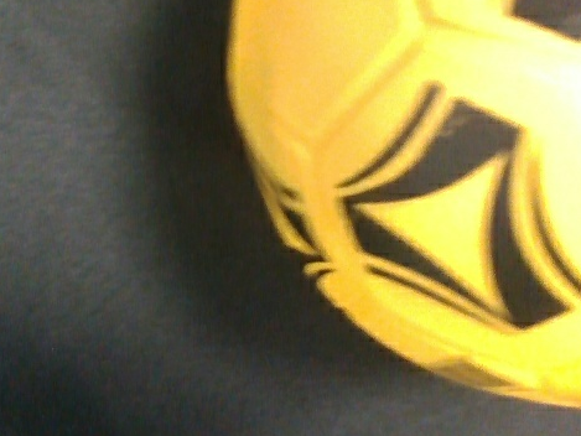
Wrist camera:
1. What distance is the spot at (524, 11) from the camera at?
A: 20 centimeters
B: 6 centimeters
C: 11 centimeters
C
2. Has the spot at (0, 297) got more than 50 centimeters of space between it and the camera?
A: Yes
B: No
B
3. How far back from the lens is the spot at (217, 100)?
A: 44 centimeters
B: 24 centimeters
B
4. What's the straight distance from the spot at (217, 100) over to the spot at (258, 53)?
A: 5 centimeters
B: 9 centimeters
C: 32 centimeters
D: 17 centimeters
B
